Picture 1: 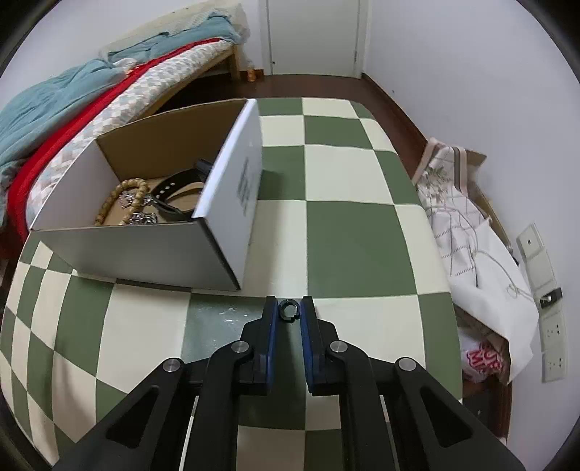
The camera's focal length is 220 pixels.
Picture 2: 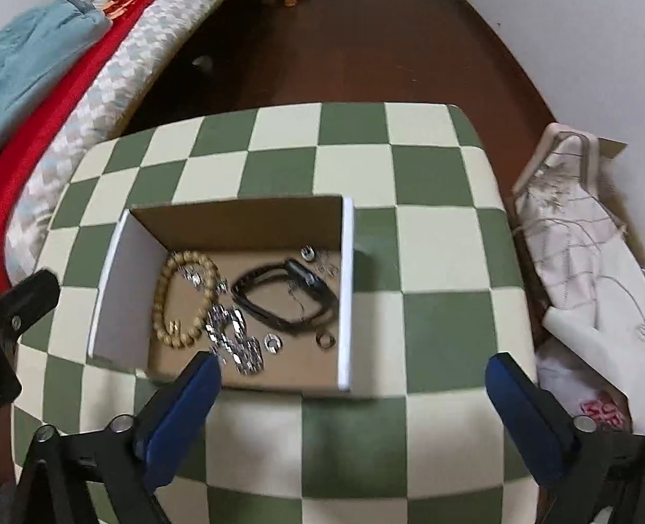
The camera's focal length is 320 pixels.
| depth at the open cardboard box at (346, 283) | 18.0 cm |
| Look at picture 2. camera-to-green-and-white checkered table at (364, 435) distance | 20.6 cm |
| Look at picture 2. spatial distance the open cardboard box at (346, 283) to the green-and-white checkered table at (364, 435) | 11.7 cm |
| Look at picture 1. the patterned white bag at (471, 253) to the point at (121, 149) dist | 68.2 cm |
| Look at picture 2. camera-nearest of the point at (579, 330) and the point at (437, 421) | the point at (437, 421) |
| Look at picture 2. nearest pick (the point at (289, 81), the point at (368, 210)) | the point at (368, 210) |
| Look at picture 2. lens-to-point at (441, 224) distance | 27.0 cm |
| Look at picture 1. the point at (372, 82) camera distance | 147.8 cm |
